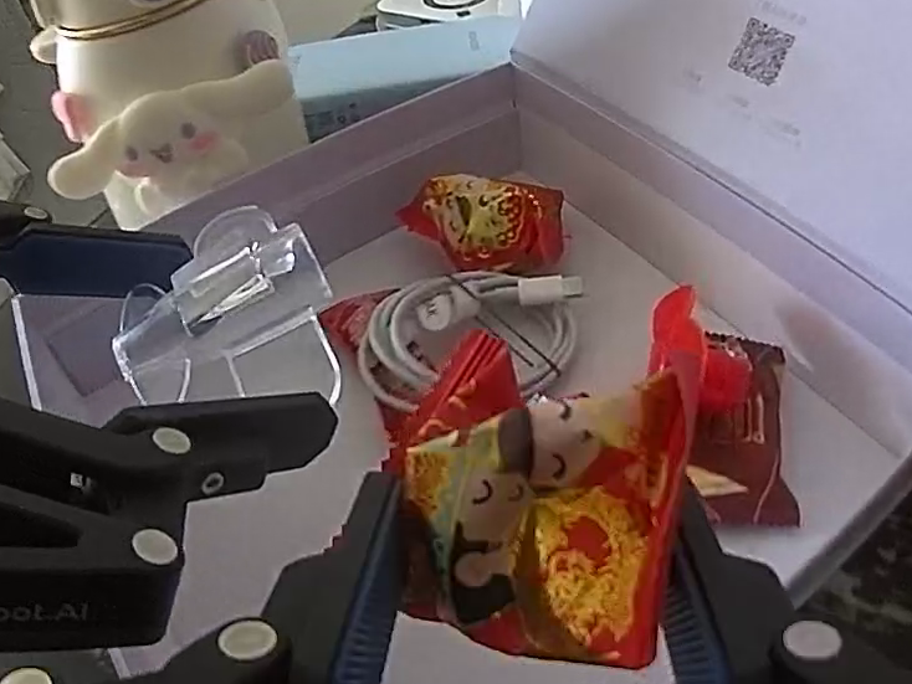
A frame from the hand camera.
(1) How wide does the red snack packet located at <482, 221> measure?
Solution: 34 mm
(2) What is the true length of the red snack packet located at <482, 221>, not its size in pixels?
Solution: 64 mm
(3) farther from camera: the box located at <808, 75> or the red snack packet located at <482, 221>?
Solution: the red snack packet
